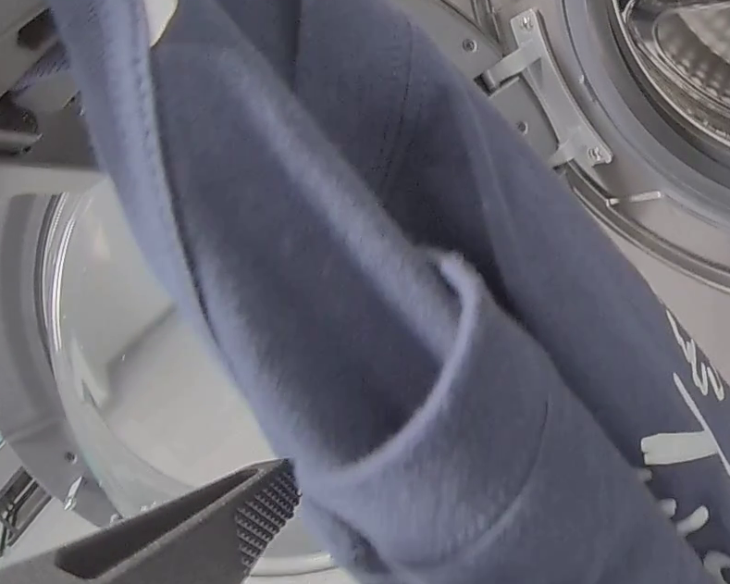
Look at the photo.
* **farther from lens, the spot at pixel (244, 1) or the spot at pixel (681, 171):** spot at pixel (681, 171)
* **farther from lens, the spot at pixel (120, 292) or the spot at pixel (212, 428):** spot at pixel (212, 428)
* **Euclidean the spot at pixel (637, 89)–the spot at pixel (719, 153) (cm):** 9
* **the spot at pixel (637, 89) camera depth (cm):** 30
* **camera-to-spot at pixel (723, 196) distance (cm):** 28
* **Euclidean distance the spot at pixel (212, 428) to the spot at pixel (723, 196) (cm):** 40
